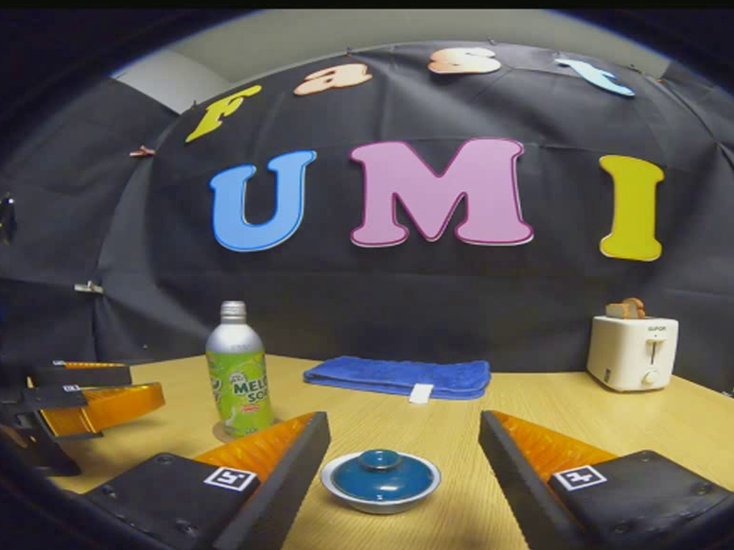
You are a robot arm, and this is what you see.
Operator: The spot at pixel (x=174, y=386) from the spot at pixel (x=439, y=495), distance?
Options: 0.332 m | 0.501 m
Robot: 0.501 m
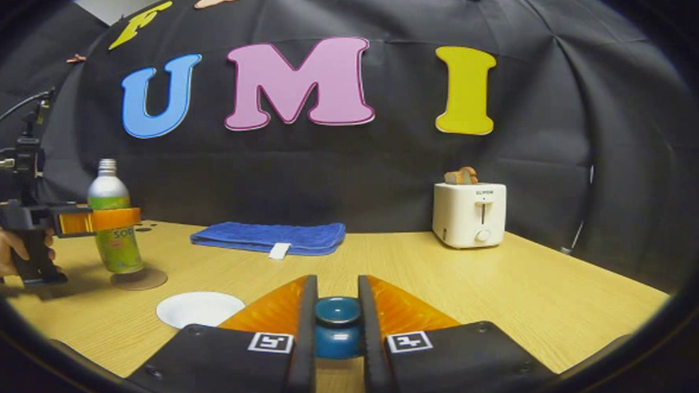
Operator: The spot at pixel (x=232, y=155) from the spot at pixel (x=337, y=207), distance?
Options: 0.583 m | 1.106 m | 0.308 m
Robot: 0.308 m
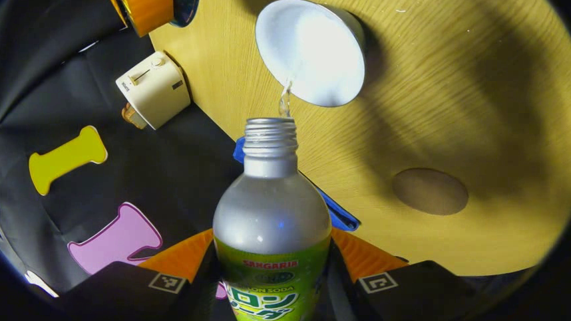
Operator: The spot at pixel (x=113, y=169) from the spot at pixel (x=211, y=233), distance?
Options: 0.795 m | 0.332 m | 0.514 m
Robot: 0.514 m
